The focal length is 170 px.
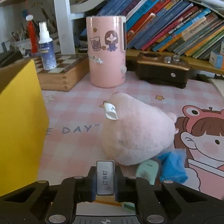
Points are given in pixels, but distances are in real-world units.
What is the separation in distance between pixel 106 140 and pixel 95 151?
0.179 ft

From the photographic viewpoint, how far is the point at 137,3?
0.424 metres

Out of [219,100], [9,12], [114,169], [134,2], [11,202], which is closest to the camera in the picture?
[11,202]

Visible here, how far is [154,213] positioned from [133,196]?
2.7 centimetres

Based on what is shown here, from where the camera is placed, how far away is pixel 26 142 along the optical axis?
17.7 cm

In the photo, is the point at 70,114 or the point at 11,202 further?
the point at 70,114

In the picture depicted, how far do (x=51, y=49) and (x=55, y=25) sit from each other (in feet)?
1.152

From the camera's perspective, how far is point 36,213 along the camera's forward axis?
0.062m

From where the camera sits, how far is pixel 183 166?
0.178 meters

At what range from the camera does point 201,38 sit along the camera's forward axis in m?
0.435

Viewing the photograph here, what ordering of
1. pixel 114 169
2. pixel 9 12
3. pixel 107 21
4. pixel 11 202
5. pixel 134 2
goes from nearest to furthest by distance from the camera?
pixel 11 202 → pixel 114 169 → pixel 107 21 → pixel 134 2 → pixel 9 12

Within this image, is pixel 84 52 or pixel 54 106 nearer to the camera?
pixel 54 106

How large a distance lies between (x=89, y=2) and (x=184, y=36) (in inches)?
11.78

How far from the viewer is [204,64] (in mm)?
429

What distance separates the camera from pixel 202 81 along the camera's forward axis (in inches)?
17.52

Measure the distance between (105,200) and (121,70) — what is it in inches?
10.89

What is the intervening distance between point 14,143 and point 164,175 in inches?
6.52

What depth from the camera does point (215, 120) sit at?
11.08 inches

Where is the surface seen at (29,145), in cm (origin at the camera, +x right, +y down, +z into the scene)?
(-10.2, 4.0, 18.7)

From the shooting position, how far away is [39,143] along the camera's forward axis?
224mm

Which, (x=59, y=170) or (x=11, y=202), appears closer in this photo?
(x=11, y=202)

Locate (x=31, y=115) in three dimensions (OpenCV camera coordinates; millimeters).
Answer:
(-106, 3, 204)

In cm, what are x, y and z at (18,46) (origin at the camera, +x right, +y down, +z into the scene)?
(-41.2, -30.2, 62.4)
